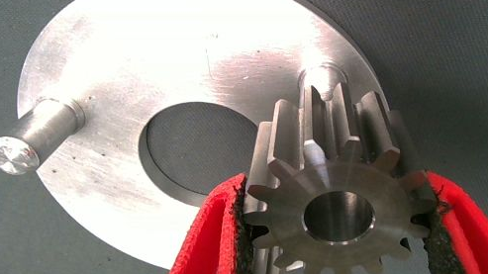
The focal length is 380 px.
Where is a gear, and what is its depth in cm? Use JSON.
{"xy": [338, 212], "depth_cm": 8.7}
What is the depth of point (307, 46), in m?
0.118
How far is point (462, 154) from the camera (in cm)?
14.4
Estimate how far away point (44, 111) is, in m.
0.121
